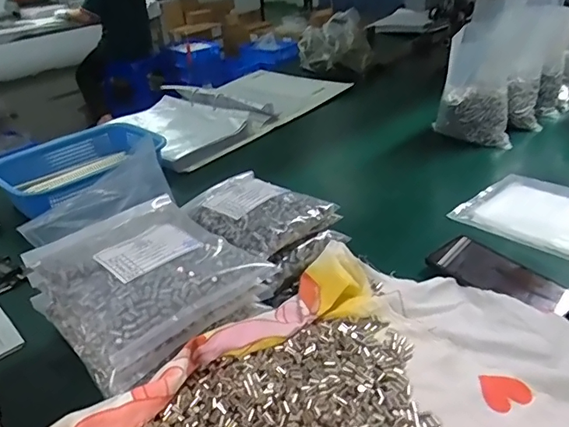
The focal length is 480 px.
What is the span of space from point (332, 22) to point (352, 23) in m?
0.061

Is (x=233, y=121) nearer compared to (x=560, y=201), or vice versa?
(x=560, y=201)

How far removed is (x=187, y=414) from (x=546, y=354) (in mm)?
355

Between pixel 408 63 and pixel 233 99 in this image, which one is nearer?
pixel 233 99

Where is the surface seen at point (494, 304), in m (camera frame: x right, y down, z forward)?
(0.236, 0.102, 0.554)

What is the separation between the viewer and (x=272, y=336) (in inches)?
19.70

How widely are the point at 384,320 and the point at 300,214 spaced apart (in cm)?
16.0

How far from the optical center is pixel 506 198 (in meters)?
0.774

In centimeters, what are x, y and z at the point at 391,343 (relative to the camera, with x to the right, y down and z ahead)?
(11.4, 13.9, 52.3)

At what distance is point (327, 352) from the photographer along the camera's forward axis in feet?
1.629

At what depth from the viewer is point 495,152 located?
0.972 meters

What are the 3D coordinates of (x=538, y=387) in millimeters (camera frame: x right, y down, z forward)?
(234, 161, 458)

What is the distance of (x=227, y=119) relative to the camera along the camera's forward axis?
1095 mm

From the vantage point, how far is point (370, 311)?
0.566 metres

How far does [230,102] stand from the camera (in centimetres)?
118.2

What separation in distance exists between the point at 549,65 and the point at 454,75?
0.298 metres

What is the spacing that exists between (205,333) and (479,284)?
32.7 centimetres

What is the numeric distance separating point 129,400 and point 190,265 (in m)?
0.140

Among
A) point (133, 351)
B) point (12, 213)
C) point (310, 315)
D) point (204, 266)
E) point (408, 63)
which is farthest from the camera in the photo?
point (408, 63)

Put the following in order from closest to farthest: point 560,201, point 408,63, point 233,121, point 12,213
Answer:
point 560,201 < point 12,213 < point 233,121 < point 408,63

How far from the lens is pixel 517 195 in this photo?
780 millimetres

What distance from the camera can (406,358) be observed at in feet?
1.665

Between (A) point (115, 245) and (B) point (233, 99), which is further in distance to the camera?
(B) point (233, 99)
